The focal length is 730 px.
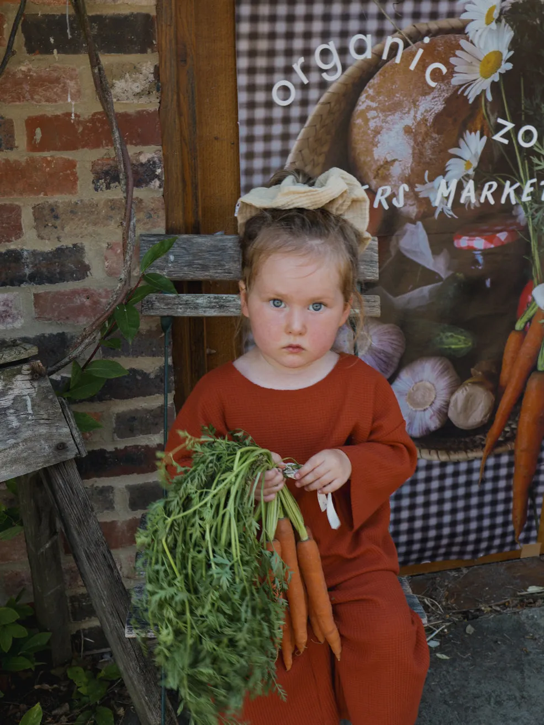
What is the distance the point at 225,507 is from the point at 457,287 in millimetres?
1533

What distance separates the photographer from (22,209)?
2238 mm

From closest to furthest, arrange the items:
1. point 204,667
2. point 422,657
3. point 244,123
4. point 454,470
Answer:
point 204,667, point 422,657, point 244,123, point 454,470

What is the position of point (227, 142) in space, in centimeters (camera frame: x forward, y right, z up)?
(245, -15, 74)

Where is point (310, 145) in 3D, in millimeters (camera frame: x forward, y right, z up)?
(2498, 133, 746)

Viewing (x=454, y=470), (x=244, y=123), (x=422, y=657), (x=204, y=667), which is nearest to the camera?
(x=204, y=667)

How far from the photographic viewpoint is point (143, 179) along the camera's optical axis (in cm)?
231

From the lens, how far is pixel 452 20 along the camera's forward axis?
8.23ft

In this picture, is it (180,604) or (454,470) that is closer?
(180,604)

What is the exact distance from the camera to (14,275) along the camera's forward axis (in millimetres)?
2287

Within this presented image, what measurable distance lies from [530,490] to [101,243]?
2030 mm

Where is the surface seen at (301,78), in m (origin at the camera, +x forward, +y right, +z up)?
(2.42, 0.10, 0.95)

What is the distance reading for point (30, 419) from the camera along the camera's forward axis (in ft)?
6.07

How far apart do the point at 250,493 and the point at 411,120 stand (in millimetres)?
1569

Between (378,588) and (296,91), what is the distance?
1.60m

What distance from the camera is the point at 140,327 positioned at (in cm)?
244

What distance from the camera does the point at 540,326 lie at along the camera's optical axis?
292cm

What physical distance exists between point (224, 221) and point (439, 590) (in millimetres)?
1760

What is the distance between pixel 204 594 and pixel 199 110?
1.58 m

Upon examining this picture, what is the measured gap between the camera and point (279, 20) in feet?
7.68

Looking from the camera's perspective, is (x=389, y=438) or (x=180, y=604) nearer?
(x=180, y=604)

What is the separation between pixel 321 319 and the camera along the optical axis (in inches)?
75.3

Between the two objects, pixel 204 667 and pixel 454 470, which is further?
pixel 454 470
